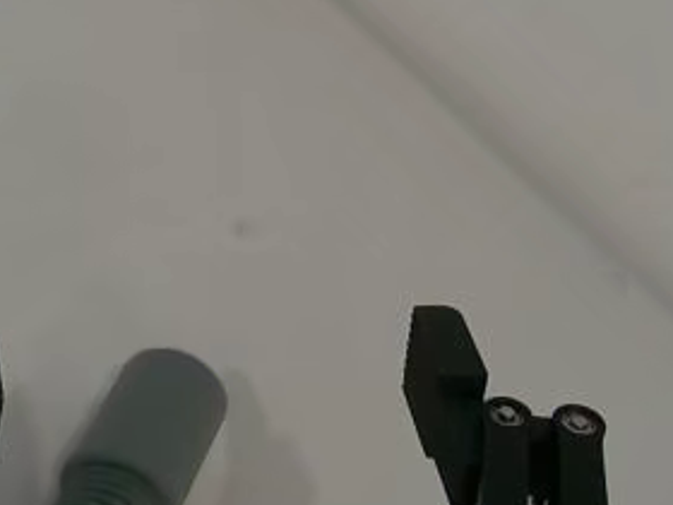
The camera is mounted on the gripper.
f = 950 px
From the viewpoint of this shot, is the surface at (542, 215) under 30 in away? True or false? Answer: True
What distance is the surface at (292, 27) from the camera at (inches)? Leave out the unit. Answer: 15.5
I need to know: is the surface at (229, 85) over 9.3 in from the camera? True or false? Answer: True
